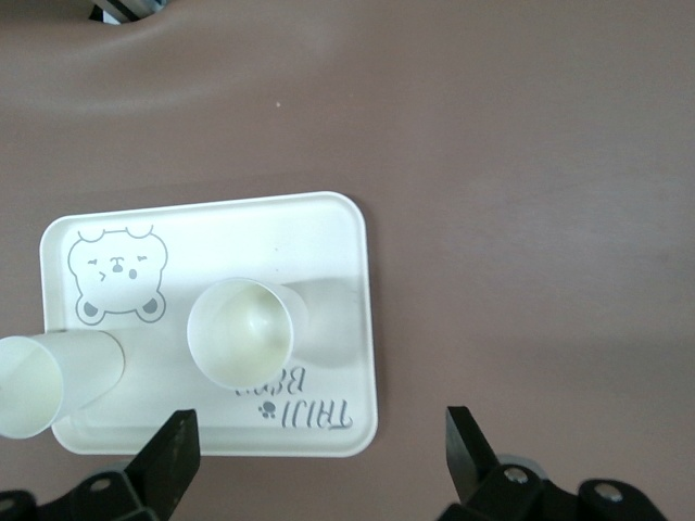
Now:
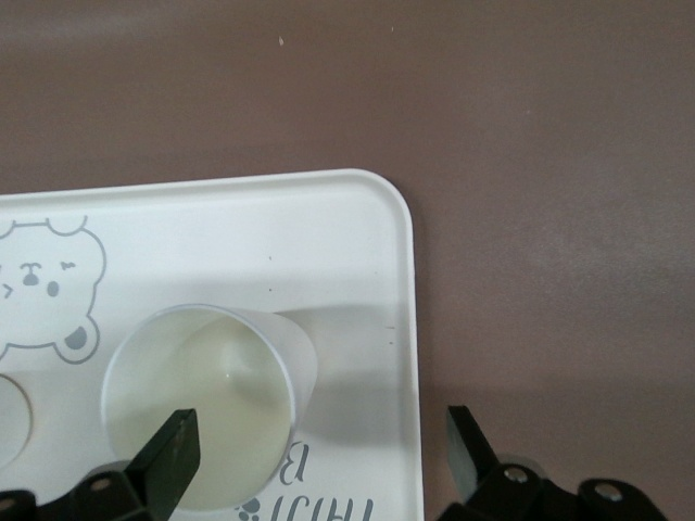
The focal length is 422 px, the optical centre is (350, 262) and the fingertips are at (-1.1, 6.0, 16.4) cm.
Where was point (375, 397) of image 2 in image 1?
[344, 337]
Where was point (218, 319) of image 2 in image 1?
[245, 289]
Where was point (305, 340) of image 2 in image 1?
[300, 301]
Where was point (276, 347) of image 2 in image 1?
[285, 304]
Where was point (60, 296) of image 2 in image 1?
[138, 279]
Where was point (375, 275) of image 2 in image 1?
[343, 258]
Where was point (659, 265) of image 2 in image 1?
[523, 247]
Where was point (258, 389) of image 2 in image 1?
[271, 333]
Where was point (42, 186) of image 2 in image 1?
[122, 206]
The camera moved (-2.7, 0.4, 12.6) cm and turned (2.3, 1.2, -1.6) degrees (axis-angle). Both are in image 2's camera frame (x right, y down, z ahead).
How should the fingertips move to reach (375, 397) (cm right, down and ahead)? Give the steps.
In image 1: (344, 337)
Lens distortion: small
With the camera's turn undone = (344, 337) rotated by (-2.3, -1.2, 1.6) degrees = (333, 354)
Shift in y = 354 − 397 = -43 px
Pixels from centre = 354 − 262 = 92 px
Depth = (focal length × move down − pixels from centre × move ahead) / shift = (422 × 0.4 − 92 × 12.6) / (-43) = (168.8 − 1159.2) / (-43) = -990.4 / (-43) = 23.0 cm
Right of the camera = (x − centre x) × depth / focal length = (375 − 350) × 23.0 / 422 = 1.4 cm
Down from the camera = (y − centre y) × depth / focal length = (397 − 262) × 23.0 / 422 = 7.4 cm
From the fingertips = (right, down, depth) − fingertips = (1.4, 7.4, 23.0) − (-1.1, 6.0, 16.4) = (2.5, 1.4, 6.6) cm
Is that point where the fingertips would close? no
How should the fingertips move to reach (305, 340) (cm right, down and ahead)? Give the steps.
In image 1: (300, 301)
Lens distortion: small
With the camera's turn undone = (300, 301) rotated by (-2.3, -1.2, 1.6) degrees = (289, 317)
Shift in y = 317 − 340 = -23 px
Pixels from centre = 317 − 262 = 55 px
Depth = (focal length × move down − pixels from centre × move ahead) / shift = (422 × 0.4 − 55 × 12.6) / (-23) = (168.8 − 693) / (-23) = -524.2 / (-23) = 22.8 cm
Right of the camera = (x − centre x) × depth / focal length = (305 − 350) × 22.8 / 422 = -2.4 cm
Down from the camera = (y − centre y) × depth / focal length = (340 − 262) × 22.8 / 422 = 4.2 cm
From the fingertips = (right, down, depth) − fingertips = (-2.4, 4.2, 22.8) − (-1.1, 6.0, 16.4) = (-1.3, -1.8, 6.4) cm
Is that point where the fingertips would close? no
